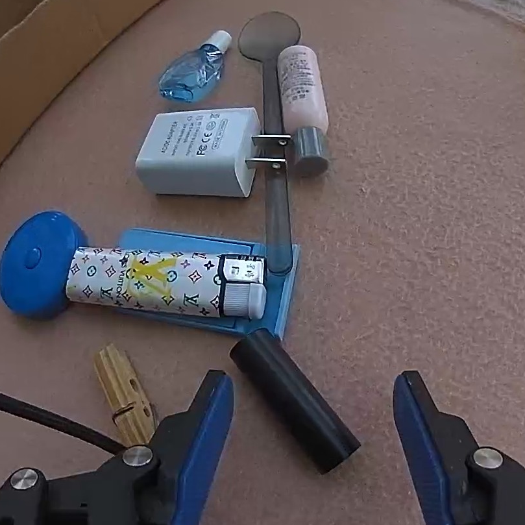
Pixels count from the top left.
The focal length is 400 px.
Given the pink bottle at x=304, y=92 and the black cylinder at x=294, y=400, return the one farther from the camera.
The pink bottle
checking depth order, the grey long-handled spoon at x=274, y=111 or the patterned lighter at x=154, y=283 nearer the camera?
The patterned lighter
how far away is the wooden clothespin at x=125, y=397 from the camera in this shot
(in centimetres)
12.5 centimetres
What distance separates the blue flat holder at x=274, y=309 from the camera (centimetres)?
14.2 centimetres
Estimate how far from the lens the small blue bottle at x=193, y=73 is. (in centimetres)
18.0 centimetres
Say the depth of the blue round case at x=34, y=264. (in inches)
5.7 inches
